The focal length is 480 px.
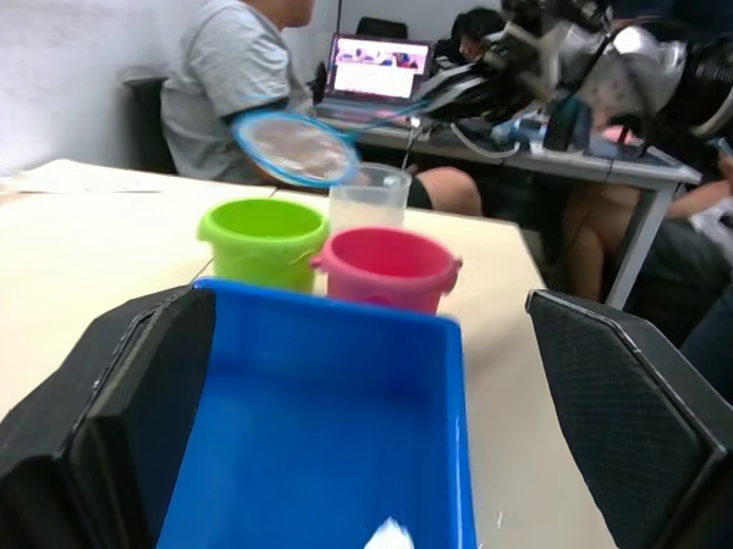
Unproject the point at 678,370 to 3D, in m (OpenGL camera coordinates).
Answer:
(0.041, -0.013, -0.064)

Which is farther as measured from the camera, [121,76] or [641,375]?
[121,76]

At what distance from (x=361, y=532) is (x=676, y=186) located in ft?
4.030

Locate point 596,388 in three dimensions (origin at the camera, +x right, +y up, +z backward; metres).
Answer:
(0.035, -0.017, -0.074)

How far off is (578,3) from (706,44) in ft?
0.385

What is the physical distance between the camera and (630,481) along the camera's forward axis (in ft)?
0.216

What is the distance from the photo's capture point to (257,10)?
3.300 ft

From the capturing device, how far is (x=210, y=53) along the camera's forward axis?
921 millimetres

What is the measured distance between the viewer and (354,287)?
0.363m

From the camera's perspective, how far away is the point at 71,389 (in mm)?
57

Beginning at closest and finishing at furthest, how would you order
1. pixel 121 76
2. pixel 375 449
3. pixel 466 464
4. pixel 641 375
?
pixel 641 375 → pixel 466 464 → pixel 375 449 → pixel 121 76

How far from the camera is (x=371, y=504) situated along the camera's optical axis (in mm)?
272

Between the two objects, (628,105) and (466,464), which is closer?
(466,464)

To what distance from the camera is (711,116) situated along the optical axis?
0.382m

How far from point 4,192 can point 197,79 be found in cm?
42.6

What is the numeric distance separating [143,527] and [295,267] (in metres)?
0.347

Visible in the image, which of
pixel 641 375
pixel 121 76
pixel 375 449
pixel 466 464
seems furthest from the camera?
pixel 121 76

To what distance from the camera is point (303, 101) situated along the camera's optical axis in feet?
3.514

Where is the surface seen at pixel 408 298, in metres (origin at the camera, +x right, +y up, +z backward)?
(0.030, -0.018, -0.358)

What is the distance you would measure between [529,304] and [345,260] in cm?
34.3

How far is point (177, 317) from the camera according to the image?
2.88 inches

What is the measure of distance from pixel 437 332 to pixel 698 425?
27.2cm
